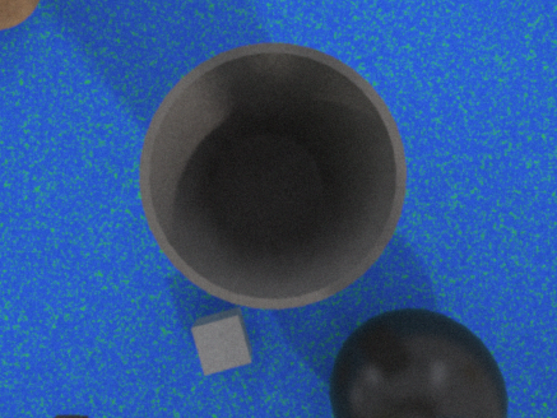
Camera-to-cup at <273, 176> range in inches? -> 9.9
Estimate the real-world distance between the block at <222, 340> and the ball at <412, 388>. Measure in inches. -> 3.2
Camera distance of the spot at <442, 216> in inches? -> 10.1
